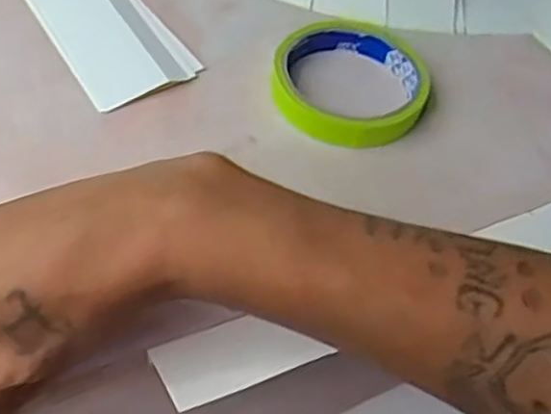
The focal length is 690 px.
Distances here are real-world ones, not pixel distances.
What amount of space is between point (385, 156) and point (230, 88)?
0.098 meters

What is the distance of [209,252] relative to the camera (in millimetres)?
232

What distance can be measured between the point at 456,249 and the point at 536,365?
4.3 cm

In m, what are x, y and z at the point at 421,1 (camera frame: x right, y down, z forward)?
(0.101, -0.143, 0.475)

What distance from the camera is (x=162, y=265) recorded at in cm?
23.0

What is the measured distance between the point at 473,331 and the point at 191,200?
102 mm

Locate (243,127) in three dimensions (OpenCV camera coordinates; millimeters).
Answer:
(-18, -46, 393)

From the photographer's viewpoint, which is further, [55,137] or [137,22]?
[137,22]

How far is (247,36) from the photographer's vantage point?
43.1 cm

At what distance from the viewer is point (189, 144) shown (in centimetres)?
38.6

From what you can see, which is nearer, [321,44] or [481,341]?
[481,341]

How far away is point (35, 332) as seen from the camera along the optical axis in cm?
23.5

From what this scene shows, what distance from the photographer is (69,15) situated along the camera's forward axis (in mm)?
426

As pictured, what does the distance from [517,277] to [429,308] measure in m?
0.034

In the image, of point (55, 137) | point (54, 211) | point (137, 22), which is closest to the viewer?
point (54, 211)

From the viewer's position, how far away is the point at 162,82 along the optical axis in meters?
0.399

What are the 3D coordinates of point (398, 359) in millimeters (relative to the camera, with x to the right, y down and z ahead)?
(42, 52, 251)

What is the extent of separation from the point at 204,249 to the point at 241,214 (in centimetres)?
1.8

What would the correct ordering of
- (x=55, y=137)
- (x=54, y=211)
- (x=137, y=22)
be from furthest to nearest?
(x=137, y=22) > (x=55, y=137) > (x=54, y=211)

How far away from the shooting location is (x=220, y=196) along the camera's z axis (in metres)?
0.241

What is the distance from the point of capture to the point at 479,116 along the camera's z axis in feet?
1.338

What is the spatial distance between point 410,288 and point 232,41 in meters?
0.243

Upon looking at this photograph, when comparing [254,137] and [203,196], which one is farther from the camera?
[254,137]
